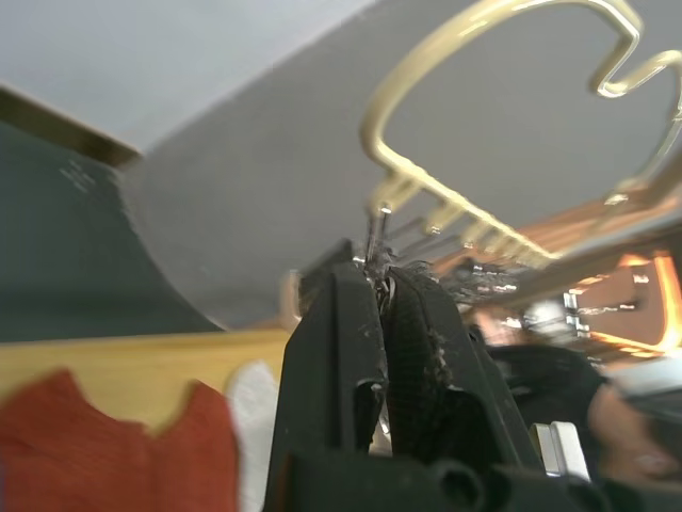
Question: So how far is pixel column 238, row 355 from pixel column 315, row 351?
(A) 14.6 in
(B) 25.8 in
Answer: A

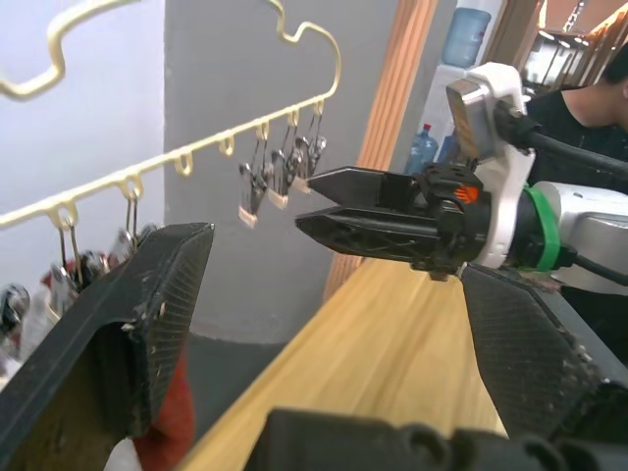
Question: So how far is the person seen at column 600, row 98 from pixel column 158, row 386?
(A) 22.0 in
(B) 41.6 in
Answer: B

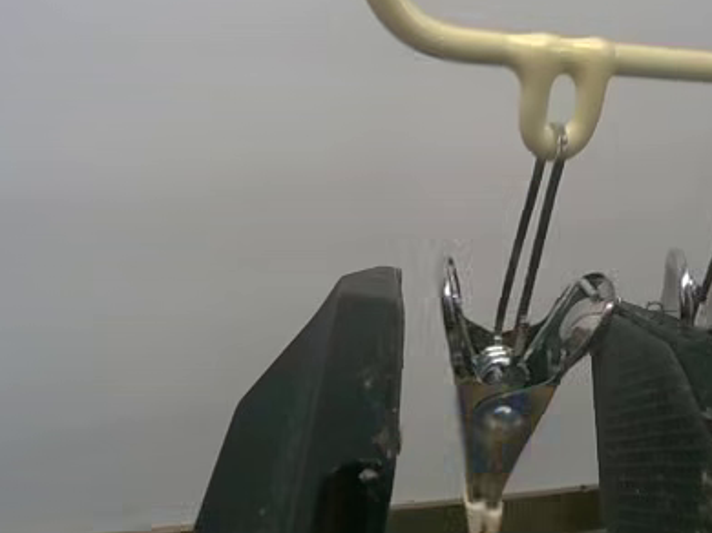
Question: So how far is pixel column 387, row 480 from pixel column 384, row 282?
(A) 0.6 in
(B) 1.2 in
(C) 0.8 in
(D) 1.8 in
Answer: B

